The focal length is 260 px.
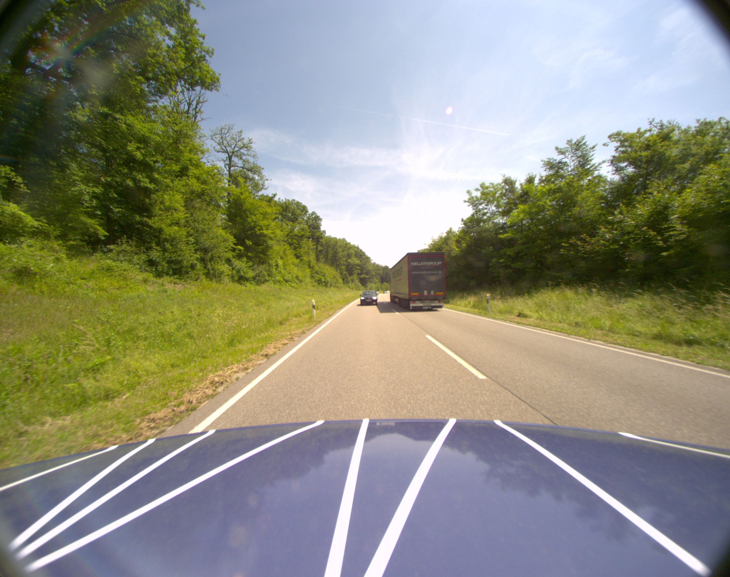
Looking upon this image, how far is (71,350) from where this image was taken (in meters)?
5.67

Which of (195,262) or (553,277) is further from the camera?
(553,277)

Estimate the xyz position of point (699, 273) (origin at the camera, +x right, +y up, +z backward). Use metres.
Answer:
(13.77, 0.73, -10.60)

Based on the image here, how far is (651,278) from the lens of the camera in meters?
12.4

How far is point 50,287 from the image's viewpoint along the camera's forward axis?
751cm

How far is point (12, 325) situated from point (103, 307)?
241cm

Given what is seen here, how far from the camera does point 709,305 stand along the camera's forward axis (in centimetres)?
802

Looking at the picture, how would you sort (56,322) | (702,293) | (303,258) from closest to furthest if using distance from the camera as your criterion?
(56,322) → (702,293) → (303,258)

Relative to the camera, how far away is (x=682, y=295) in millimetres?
8907

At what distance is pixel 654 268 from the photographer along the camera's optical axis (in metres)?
11.6

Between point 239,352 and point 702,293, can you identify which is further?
point 702,293

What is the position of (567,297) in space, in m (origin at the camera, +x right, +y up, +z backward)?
(10.61, -0.35, -13.56)

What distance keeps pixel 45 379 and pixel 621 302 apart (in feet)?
60.8

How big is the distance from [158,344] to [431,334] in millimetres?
8506

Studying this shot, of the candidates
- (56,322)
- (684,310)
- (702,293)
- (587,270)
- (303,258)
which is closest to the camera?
(56,322)

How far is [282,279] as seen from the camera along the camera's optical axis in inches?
1140

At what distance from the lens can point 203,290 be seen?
14899mm

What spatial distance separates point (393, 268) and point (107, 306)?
22.0m

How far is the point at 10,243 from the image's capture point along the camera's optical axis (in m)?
8.50

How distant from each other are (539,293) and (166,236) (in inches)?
914

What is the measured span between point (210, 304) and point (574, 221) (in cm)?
2352

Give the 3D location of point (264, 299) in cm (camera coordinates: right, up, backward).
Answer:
(-741, -56, -1870)

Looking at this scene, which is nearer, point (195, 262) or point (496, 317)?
point (496, 317)
